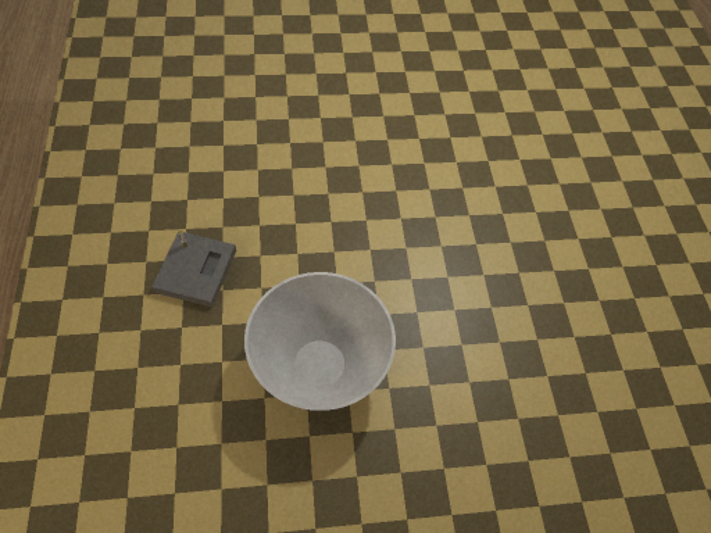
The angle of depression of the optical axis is 59 degrees.
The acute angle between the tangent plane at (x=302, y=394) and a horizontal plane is 56 degrees.
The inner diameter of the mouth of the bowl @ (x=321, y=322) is 16 cm.
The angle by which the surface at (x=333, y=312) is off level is 55 degrees.
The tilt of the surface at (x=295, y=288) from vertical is 25 degrees.
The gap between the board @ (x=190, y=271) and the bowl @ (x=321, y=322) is 9 cm.
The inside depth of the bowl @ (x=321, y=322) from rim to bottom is 8 cm.
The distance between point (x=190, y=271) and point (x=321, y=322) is 18 cm.
